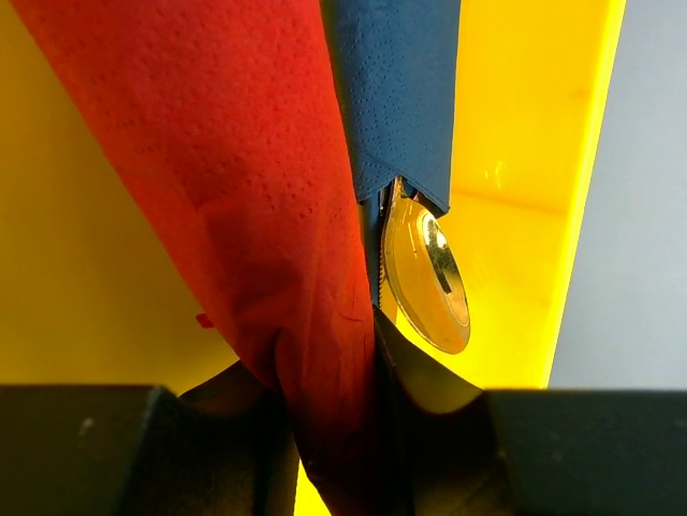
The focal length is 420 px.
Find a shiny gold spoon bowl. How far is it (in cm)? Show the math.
Pixel: (429, 275)
Endpoints: (389, 195), (451, 354)
Span in the image = √((451 - 389)² + (354 - 195)²) = 171 px
Real span ≈ 6.5 cm
Depth = focal length × real span / span in the image = 420 × 6.5 / 171 = 16.0 cm
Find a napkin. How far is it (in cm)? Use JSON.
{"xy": [247, 183], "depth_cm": 7.3}
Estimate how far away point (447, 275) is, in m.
0.166
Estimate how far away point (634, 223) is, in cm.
37.9
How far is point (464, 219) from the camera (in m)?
0.181
